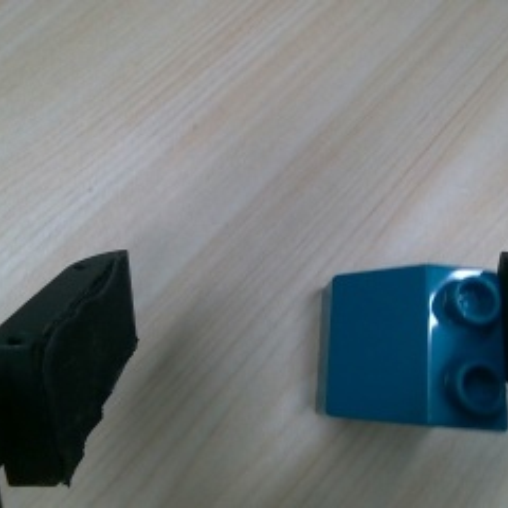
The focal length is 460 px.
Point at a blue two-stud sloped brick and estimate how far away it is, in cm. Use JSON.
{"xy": [411, 350], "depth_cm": 9.2}
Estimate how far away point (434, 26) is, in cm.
15.1
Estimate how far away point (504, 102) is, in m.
0.144
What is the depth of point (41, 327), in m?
0.066
